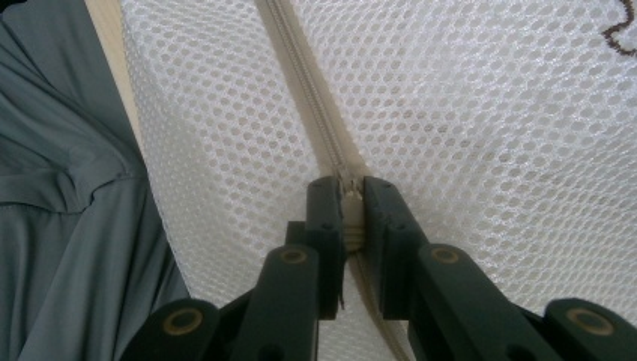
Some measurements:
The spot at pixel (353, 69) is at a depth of 9.8 centimetres.
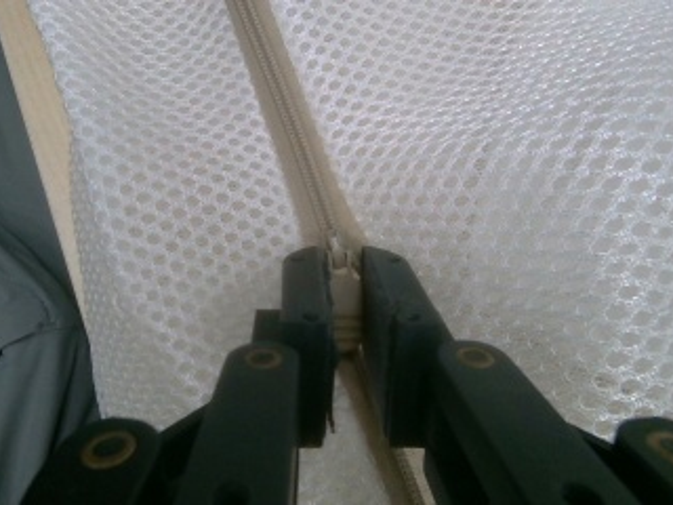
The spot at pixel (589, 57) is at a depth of 13.1 centimetres.
